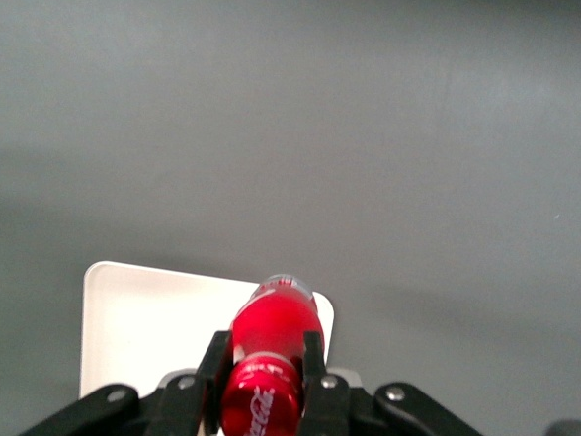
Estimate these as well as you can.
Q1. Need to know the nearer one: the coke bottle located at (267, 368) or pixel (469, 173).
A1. The coke bottle located at (267, 368).

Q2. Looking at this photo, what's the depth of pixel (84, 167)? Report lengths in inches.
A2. 21.3 inches.

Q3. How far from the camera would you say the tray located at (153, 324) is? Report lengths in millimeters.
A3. 586 millimeters.

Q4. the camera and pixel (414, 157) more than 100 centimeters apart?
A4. No.

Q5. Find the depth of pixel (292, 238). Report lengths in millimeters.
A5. 547 millimeters.

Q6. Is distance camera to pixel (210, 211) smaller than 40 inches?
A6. Yes.

